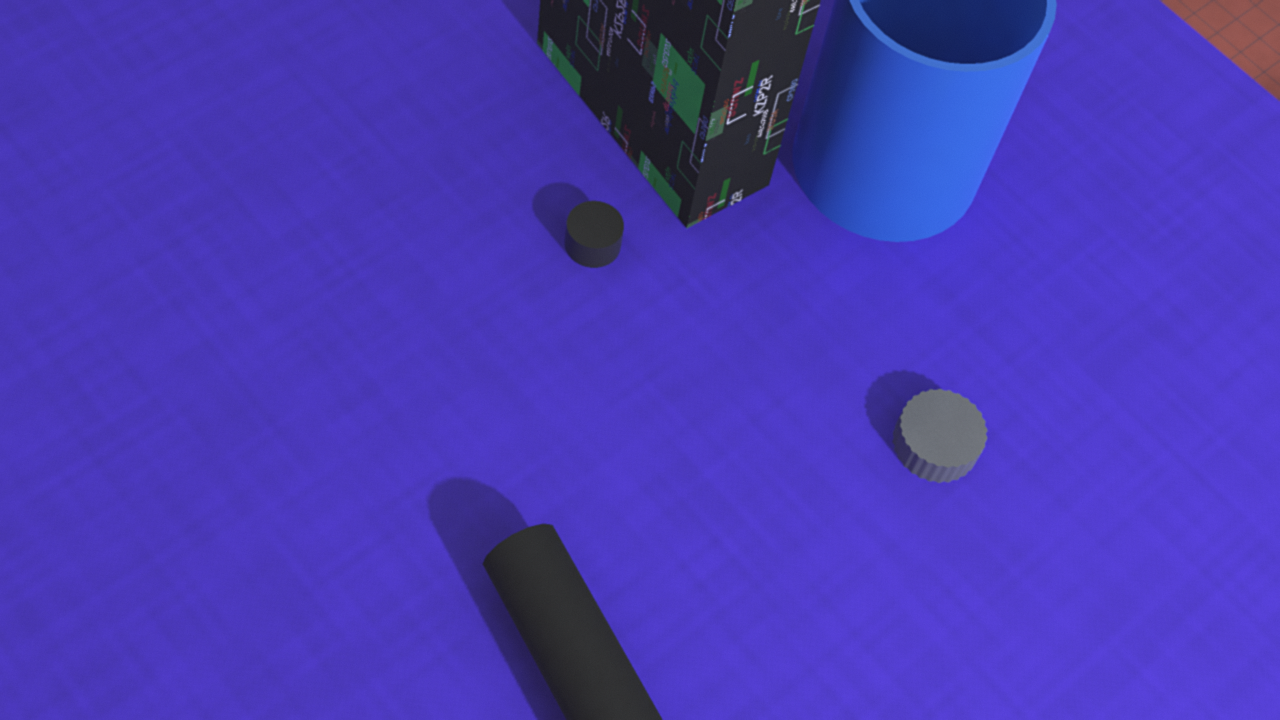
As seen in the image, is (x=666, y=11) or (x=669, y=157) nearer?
(x=666, y=11)

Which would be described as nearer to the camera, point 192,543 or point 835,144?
point 192,543

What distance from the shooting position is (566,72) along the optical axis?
2.082 feet

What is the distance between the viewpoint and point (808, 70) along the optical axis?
0.653m

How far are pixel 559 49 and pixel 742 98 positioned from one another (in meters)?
0.099

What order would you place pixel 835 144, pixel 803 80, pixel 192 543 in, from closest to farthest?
pixel 192 543
pixel 835 144
pixel 803 80

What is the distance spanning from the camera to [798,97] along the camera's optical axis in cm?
64.6

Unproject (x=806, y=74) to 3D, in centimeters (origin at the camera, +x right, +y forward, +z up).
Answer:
(6.3, 65.2, 10.7)

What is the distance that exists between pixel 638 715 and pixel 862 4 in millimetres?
258

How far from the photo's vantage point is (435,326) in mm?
581

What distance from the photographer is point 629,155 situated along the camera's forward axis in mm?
622

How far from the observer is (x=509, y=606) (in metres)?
0.516

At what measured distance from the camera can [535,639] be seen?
1.667 ft

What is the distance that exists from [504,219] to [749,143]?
90 mm

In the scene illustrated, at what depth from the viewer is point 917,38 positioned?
24.44 inches

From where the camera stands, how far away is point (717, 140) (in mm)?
571

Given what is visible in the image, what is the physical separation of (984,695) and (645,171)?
21.6 centimetres

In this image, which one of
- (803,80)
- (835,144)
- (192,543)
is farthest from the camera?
(803,80)

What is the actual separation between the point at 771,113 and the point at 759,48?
4.3 centimetres

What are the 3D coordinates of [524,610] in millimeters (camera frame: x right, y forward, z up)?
(-34, 511, -74)

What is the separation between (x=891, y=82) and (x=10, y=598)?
12.34 inches

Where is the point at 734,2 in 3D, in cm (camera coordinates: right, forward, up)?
(2.8, 50.9, 10.5)

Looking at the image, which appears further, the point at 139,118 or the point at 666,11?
the point at 139,118
